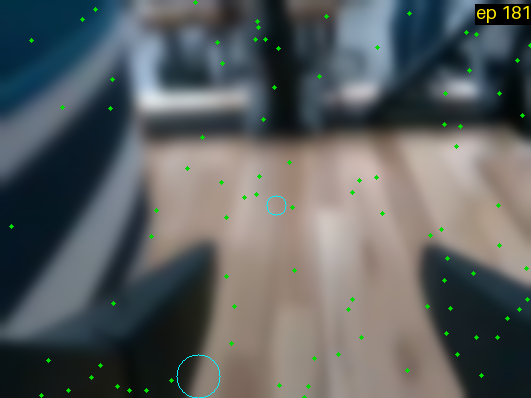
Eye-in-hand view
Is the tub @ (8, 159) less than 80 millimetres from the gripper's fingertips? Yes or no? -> no
